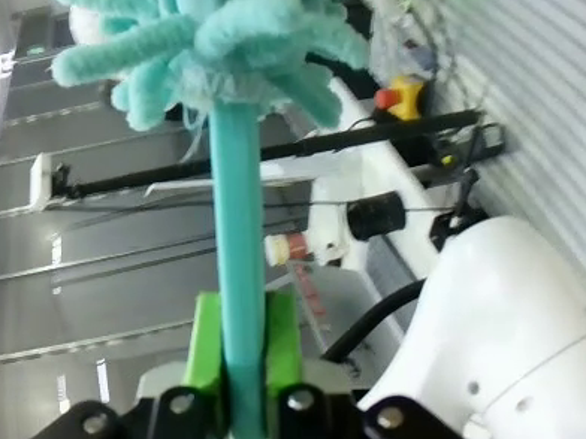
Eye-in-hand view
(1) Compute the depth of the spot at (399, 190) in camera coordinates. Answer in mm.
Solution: 1047 millimeters
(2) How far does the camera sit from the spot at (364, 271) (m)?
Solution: 1.256 meters
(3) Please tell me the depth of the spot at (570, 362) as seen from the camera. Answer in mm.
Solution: 299 millimeters
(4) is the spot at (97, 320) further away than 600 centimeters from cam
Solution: No
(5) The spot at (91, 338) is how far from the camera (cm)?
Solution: 291.3 centimeters
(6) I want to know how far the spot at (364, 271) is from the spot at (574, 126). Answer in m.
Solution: 0.662 meters
